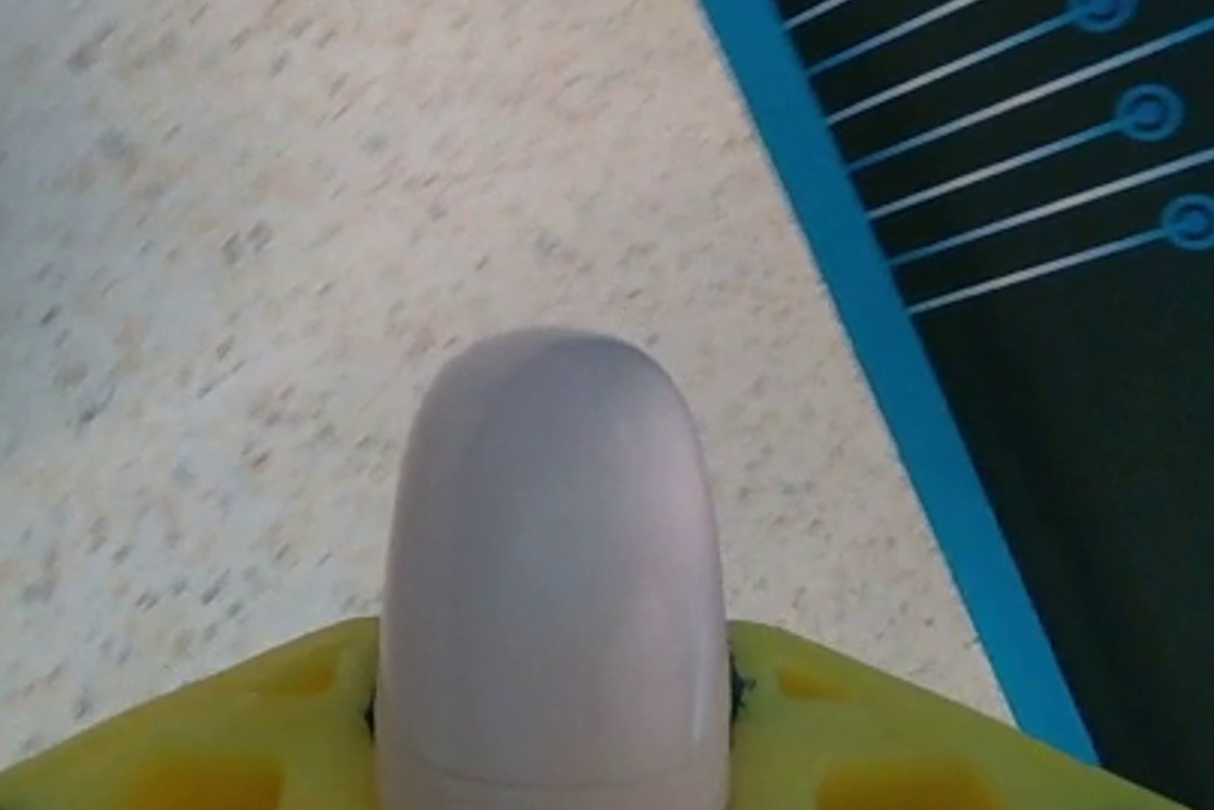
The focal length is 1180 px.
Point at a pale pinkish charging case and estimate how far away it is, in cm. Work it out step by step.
Position in the image: (549, 501)
Edges: (381, 654), (727, 654)
Apparent size = 727 − 381 = 346 px
Physical size ≈ 2.1 cm
Distance = focal length × physical size / apparent size = 1180 × 2.1 / 346 = 7.2 cm
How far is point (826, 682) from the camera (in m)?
0.080
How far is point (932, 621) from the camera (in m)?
0.342
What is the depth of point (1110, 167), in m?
0.368
